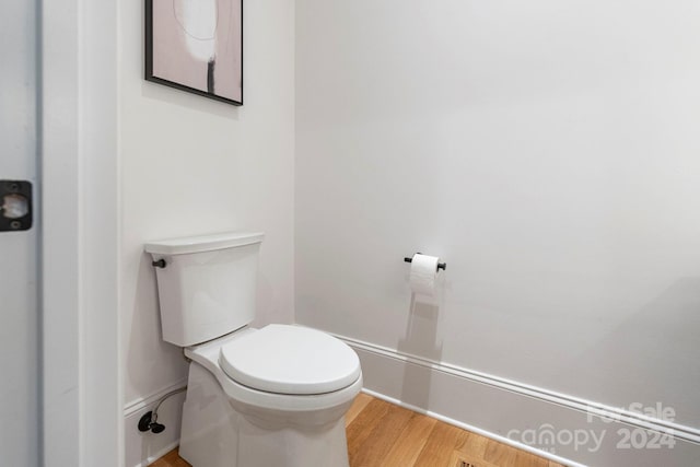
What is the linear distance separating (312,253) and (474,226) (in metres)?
0.84

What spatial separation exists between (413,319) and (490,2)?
1.34 meters

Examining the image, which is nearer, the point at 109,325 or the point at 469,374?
the point at 109,325

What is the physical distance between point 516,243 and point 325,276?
93 cm

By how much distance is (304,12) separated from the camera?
67.8 inches

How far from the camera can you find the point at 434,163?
1432 millimetres

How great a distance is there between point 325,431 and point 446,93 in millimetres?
1339

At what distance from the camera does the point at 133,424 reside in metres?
1.16

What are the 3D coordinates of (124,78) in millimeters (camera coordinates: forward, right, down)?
(1088, -741, -510)

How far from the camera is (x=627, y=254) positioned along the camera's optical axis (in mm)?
1137

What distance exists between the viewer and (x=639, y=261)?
1122 mm

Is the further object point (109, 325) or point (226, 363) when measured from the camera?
point (226, 363)

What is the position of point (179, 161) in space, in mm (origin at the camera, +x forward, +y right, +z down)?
(1262, -647, -275)

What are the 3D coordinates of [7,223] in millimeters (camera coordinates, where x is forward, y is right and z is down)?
(345, -357, -10)

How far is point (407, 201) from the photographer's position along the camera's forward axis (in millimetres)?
1500

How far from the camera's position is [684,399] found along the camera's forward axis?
1082 millimetres

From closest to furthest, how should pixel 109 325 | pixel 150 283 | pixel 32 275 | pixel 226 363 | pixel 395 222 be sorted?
pixel 32 275, pixel 109 325, pixel 226 363, pixel 150 283, pixel 395 222

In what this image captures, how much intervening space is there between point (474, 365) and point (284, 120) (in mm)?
1478

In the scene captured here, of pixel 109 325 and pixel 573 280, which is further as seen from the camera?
pixel 573 280

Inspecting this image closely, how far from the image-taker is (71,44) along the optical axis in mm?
377

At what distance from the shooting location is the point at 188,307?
115cm

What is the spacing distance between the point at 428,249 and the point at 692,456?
1071mm

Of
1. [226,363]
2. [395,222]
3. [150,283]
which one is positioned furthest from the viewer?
[395,222]
